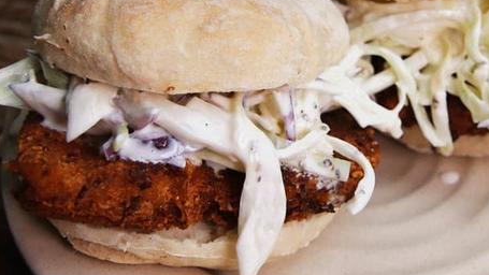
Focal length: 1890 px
### What's the straight distance from the ciabatta bun located at 185,23 over to the fried patty located at 160,185 in cm? Answer in JSON.
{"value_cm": 5.3}

### Longest side of the fried patty located at 160,185 — how long in cm? Answer in JSON.
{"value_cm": 11.5}

